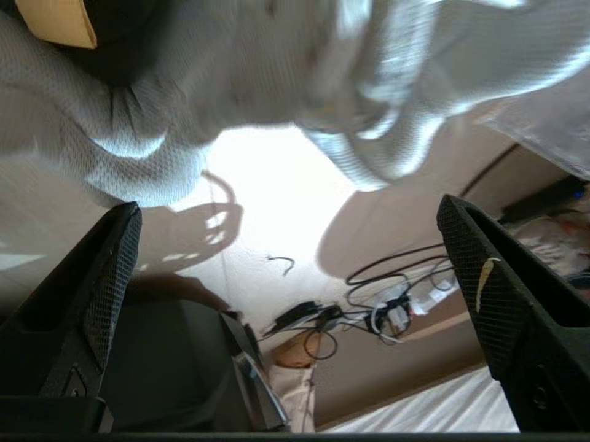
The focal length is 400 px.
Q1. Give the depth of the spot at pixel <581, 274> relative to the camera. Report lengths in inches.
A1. roughly 36.2 in

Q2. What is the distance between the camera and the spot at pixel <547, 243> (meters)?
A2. roughly 0.874 m

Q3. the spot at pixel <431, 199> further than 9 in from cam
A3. yes

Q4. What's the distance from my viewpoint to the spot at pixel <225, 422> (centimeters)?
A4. roughly 37.7 cm

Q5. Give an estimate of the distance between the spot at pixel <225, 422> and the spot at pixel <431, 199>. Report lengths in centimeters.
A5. roughly 37.9 cm

